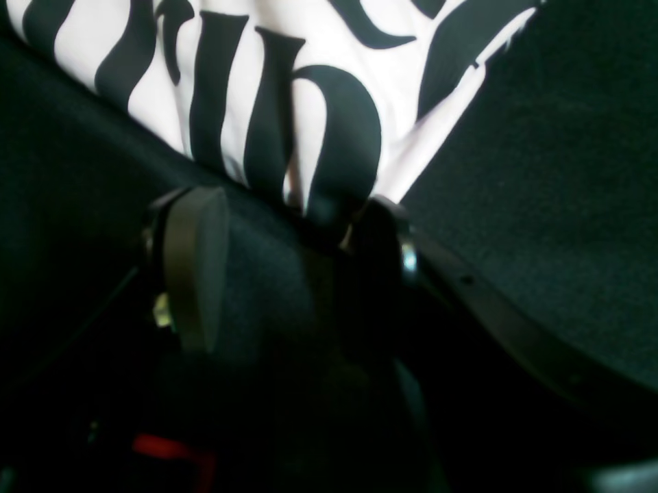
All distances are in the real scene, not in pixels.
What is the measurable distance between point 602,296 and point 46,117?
0.20 metres

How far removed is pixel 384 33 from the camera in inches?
4.52

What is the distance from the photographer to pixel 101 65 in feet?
0.44

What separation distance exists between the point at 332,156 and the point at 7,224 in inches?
4.99

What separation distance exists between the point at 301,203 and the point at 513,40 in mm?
90

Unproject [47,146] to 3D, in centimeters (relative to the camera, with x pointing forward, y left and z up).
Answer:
(13.6, 11.1, 3.9)

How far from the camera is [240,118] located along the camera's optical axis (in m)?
0.12

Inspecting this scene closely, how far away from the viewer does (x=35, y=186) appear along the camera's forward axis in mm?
133

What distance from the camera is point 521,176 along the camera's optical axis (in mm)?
125

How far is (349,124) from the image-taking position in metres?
0.11

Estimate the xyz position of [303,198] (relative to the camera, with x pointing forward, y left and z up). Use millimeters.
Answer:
(119, 8, 15)

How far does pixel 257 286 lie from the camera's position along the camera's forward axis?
0.406 feet

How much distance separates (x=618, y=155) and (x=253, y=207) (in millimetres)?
116

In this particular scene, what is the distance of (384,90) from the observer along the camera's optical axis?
116 millimetres

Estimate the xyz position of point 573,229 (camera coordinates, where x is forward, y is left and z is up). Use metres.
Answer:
(0.122, -0.073, 0.005)

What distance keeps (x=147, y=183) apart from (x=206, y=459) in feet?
0.32

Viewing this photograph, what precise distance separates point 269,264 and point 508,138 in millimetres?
88

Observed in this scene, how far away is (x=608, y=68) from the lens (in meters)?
0.13
